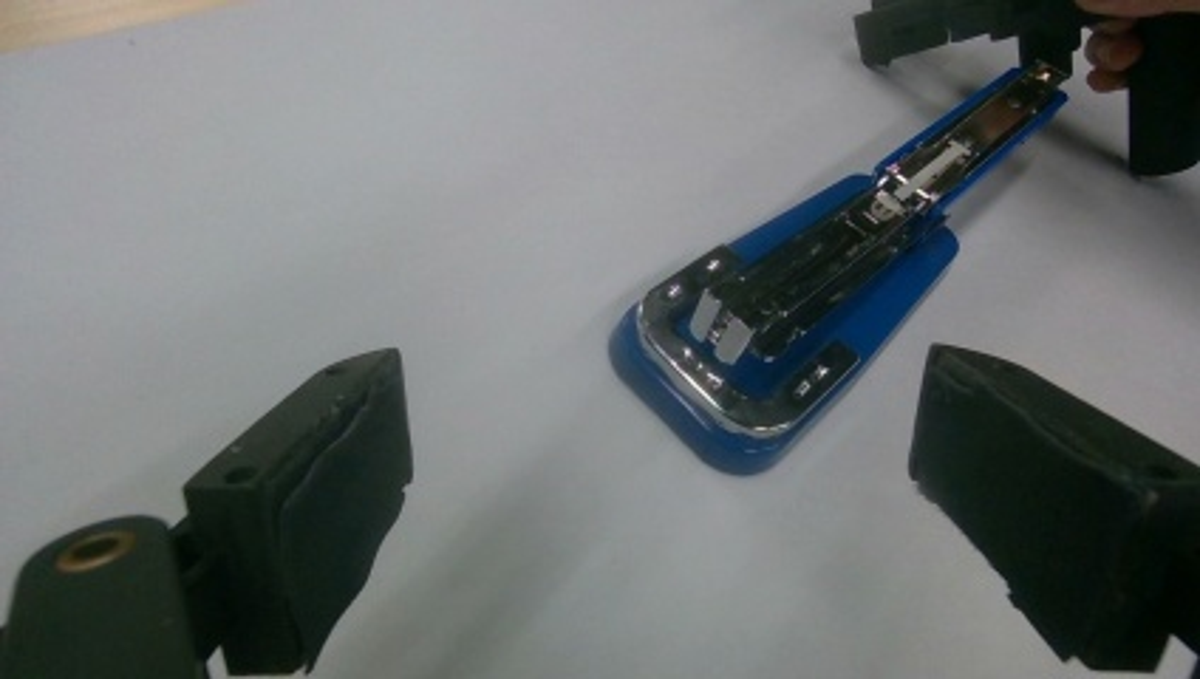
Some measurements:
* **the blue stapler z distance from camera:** 142 millimetres
